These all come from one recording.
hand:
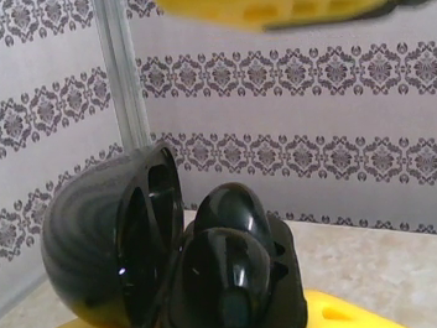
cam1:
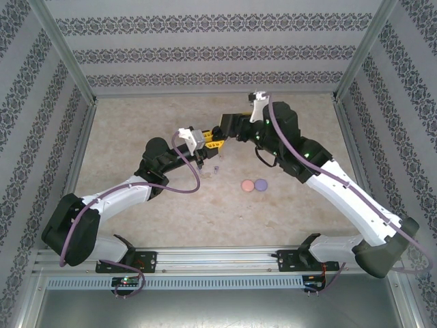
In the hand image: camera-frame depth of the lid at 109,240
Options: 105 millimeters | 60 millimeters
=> 60 millimeters
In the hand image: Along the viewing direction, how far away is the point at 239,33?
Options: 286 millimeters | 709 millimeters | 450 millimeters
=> 709 millimeters
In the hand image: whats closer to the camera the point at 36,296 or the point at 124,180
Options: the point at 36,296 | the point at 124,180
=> the point at 124,180
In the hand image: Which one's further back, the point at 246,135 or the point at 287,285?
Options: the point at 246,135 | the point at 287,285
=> the point at 246,135
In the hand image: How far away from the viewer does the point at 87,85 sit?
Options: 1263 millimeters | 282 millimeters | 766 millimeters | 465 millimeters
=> 766 millimeters
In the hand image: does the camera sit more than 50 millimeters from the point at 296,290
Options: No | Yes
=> Yes
